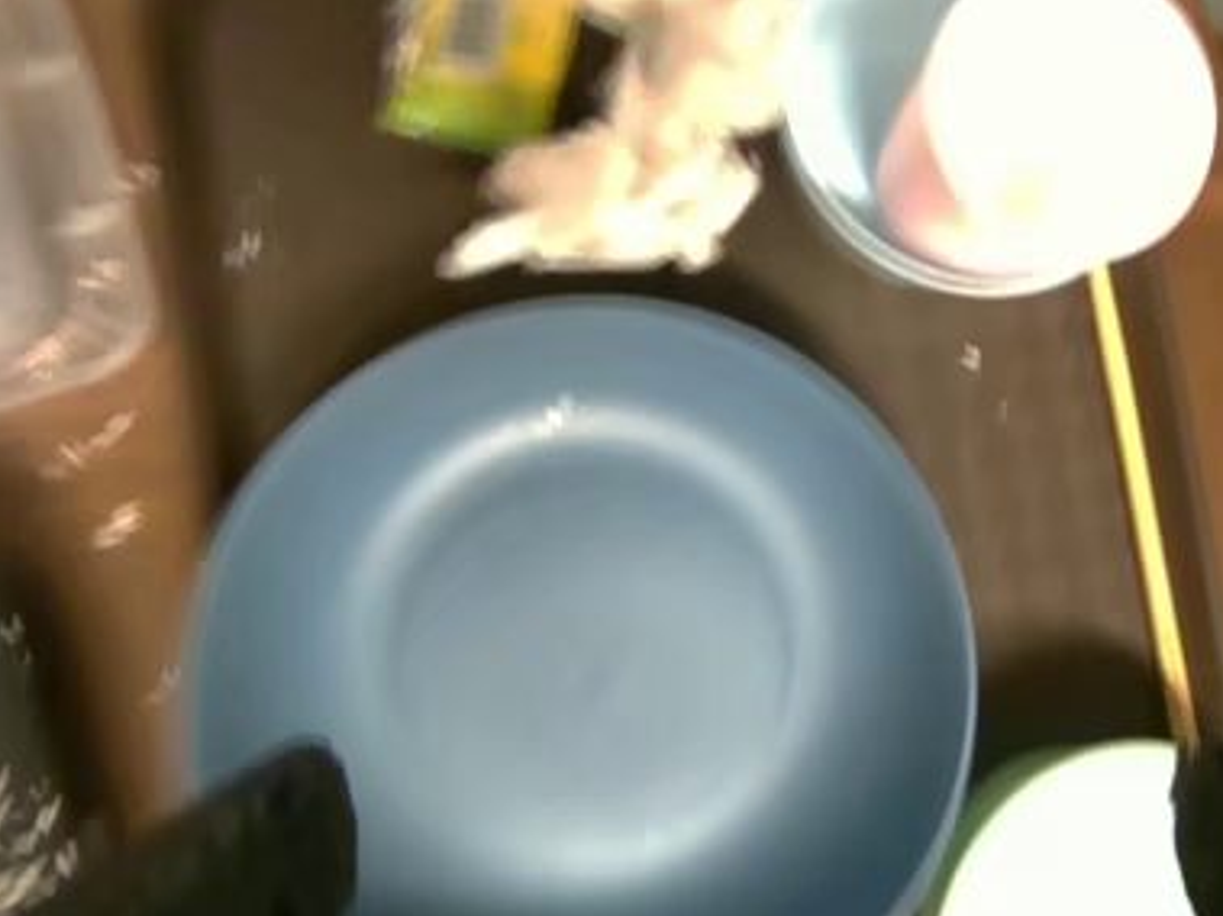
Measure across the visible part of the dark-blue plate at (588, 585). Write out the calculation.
True size ≈ 20.3 cm
Opposite edges: (192, 649), (972, 649)
Apparent size = 972 − 192 = 780 px
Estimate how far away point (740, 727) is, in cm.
31.9
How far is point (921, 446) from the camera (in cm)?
33.5
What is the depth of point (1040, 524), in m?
0.34
